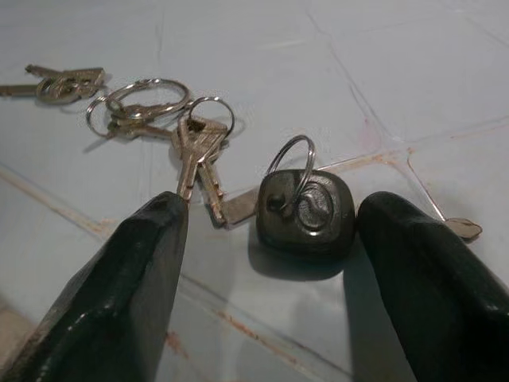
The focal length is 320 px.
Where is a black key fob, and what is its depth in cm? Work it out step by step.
Location: (310, 227)
Endpoints: (257, 212), (354, 217)
Size in pixels = √((354 - 257)² + (217 - 212)²) = 97 px
Real size ≈ 2.9 cm
Depth = focal length × real size / size in pixels = 320 × 2.9 / 97 = 9.6 cm
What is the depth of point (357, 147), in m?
0.133
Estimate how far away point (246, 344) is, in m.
0.087
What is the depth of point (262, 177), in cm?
12.7
